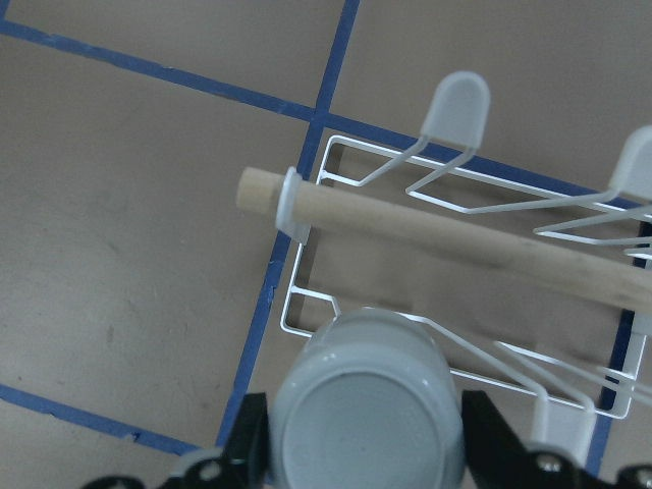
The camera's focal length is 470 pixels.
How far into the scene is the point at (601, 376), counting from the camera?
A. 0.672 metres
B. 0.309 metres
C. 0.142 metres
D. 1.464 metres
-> B
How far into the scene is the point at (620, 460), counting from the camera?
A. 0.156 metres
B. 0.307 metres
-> B
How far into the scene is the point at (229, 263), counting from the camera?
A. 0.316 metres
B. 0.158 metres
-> A
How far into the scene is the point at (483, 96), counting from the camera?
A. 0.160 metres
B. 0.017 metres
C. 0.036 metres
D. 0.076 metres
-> A
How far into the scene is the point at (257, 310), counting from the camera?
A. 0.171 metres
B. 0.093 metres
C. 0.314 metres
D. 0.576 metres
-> C
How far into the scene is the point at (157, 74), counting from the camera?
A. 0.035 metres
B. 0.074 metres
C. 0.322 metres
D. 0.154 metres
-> C
